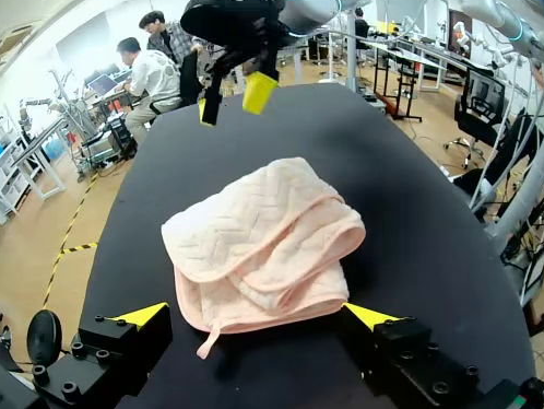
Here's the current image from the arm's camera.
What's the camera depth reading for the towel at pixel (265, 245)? 0.225 m
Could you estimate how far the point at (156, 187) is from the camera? 0.433 m
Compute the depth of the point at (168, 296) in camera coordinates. 0.267 m
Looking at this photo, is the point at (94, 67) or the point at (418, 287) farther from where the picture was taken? The point at (94, 67)
